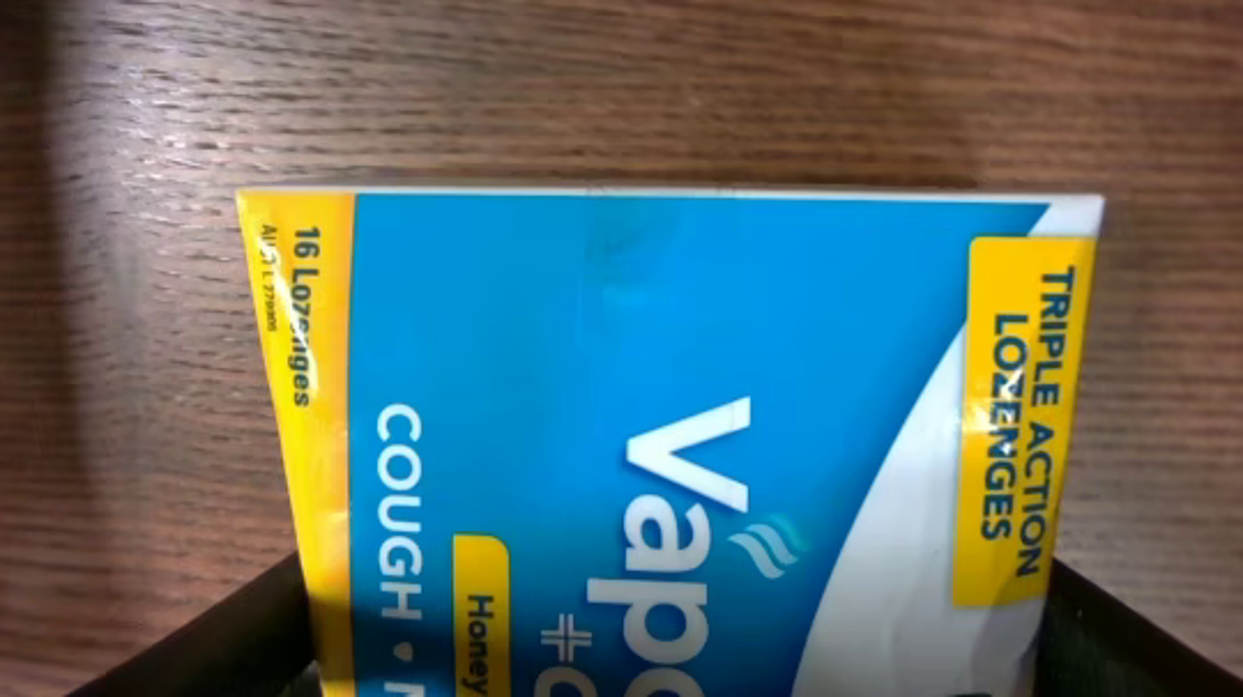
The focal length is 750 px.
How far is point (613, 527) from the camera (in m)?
0.070
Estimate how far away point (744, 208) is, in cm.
7.1
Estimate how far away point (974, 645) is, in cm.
7.0
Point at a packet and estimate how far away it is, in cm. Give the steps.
Location: (677, 412)
Edges: (281, 441), (1066, 441)
Size in the image = 1066 − 281 = 785 px
Physical size ≈ 7.4 cm
Distance = focal length × physical size ÷ size in the image = 750 × 7.4 ÷ 785 = 7.1 cm
